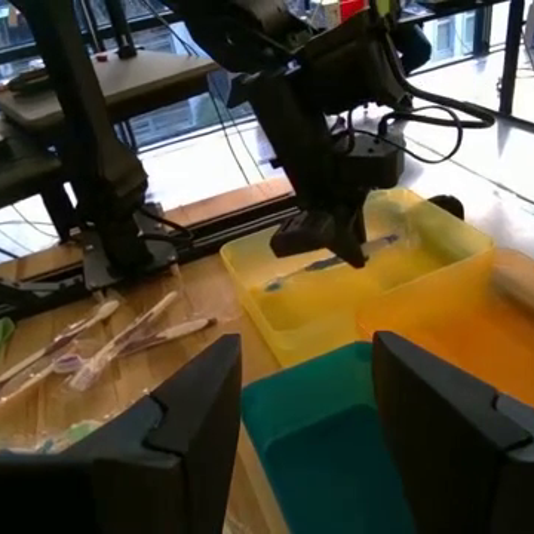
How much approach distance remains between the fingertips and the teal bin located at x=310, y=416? roughly 24.9 cm
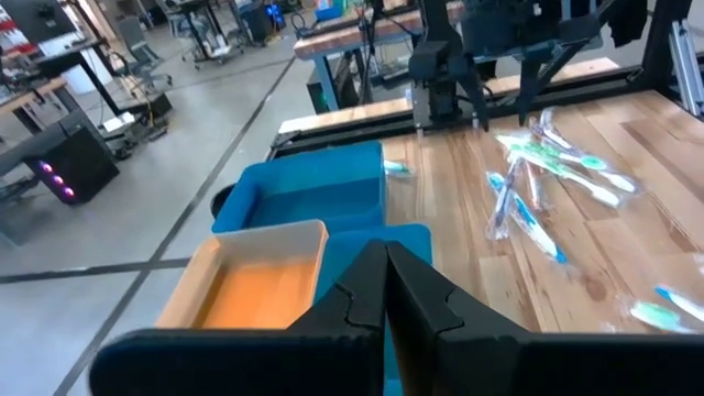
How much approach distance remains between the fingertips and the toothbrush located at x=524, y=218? roughly 33.8 cm
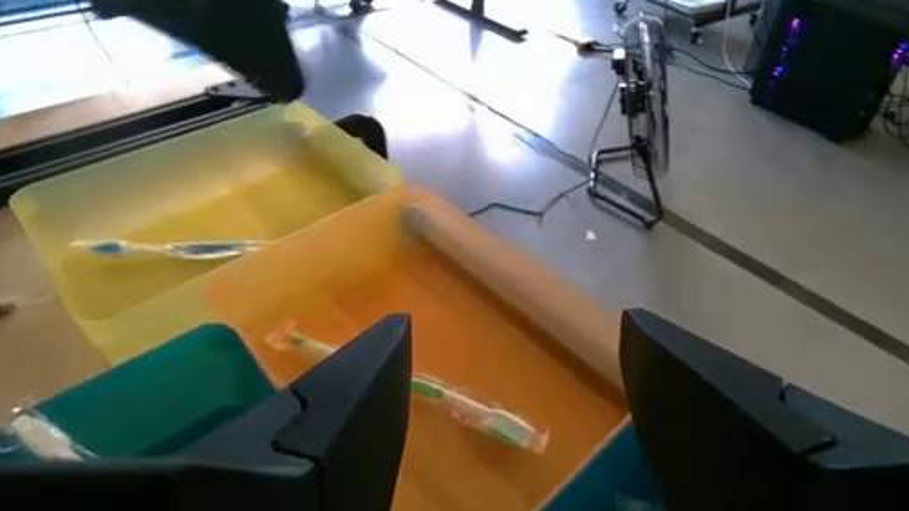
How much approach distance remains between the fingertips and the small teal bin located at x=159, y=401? roughly 19.6 cm
